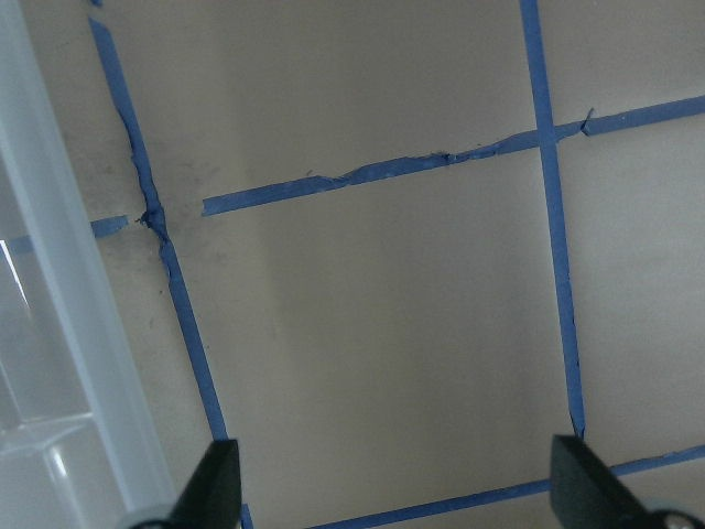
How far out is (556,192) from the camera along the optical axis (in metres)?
0.314

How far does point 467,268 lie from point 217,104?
0.592 feet

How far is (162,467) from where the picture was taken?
1.136ft

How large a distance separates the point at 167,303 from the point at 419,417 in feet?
0.595

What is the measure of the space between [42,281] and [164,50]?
160 mm

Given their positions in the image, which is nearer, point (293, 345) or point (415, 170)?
point (415, 170)

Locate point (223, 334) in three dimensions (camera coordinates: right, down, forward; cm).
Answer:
(-8.7, 4.7, 32.7)

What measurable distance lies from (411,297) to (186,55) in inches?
7.67

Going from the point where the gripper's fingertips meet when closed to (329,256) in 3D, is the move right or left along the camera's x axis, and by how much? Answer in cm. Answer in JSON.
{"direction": "left", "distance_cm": 2.9}

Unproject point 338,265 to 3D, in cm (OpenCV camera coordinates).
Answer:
(-1.3, 0.2, 31.9)

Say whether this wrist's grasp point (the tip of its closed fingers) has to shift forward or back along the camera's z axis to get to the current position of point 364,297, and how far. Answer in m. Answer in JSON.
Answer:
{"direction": "forward", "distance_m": 0.165}

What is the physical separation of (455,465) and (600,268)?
0.166 metres

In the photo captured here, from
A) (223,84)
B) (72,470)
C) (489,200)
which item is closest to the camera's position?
(223,84)

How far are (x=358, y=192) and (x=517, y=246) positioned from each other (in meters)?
0.106

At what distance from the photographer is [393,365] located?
33.6 centimetres

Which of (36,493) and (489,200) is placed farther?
(36,493)

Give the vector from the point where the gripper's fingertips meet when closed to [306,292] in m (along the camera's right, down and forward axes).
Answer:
(-0.044, -0.040, 0.163)

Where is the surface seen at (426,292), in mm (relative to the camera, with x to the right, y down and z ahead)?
(43, 20, 326)

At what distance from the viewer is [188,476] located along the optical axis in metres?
0.349

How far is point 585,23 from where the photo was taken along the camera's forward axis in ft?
0.957

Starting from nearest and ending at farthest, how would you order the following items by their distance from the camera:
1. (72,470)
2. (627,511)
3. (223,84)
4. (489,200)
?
1. (627,511)
2. (223,84)
3. (489,200)
4. (72,470)

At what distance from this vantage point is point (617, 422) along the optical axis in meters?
0.353

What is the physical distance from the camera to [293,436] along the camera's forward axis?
0.345 metres

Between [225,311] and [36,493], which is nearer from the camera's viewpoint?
[225,311]

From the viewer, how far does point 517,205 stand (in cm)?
31.5

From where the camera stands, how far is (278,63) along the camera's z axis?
0.290 meters

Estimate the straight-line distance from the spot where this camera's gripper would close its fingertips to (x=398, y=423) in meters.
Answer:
0.194
